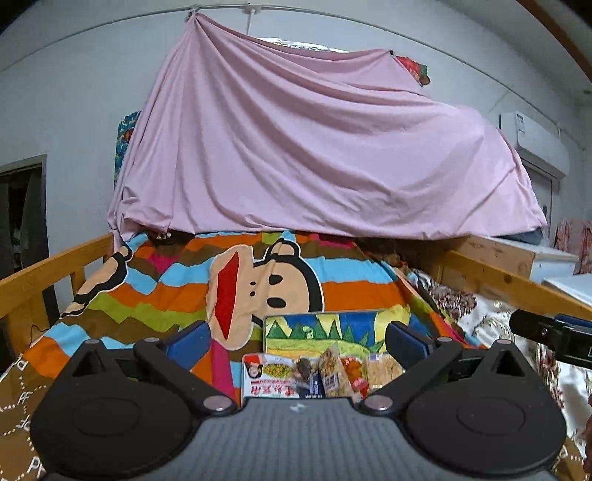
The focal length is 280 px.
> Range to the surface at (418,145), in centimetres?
76 cm
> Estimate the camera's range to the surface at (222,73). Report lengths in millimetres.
839 mm
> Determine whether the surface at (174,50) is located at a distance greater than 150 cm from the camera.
no
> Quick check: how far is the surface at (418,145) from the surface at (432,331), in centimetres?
57 cm
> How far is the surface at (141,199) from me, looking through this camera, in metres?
0.74 m
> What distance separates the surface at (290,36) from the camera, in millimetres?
951 mm
